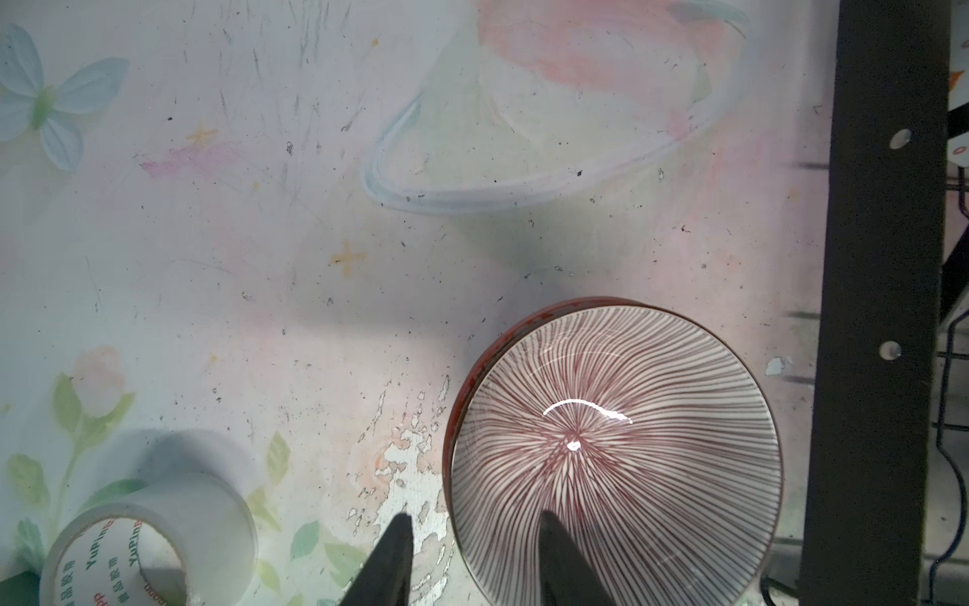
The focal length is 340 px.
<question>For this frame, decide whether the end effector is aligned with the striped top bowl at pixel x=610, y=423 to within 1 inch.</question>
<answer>No.</answer>
